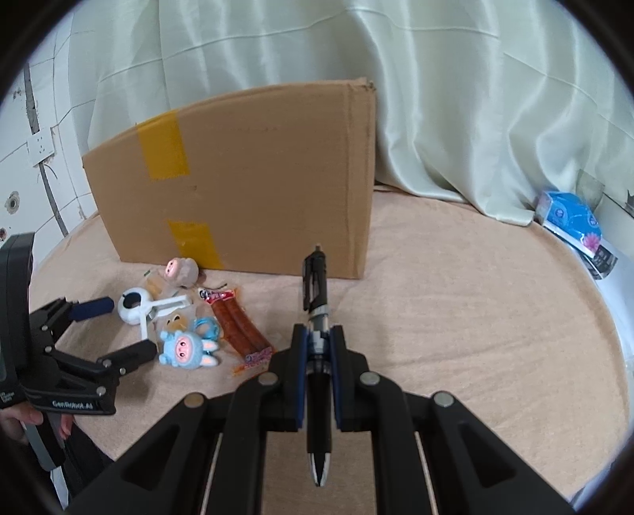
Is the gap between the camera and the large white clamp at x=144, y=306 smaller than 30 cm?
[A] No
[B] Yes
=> [B]
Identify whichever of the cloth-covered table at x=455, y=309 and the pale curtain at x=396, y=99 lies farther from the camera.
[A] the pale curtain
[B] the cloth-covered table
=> [A]
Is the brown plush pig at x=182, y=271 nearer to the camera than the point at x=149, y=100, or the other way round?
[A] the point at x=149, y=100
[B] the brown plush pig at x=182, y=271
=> [B]
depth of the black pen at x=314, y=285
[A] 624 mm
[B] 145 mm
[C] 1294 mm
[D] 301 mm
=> [B]
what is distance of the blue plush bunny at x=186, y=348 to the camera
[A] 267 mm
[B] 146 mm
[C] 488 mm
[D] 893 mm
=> [B]
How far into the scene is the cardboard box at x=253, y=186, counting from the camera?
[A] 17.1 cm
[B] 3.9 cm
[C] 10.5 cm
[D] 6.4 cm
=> [A]
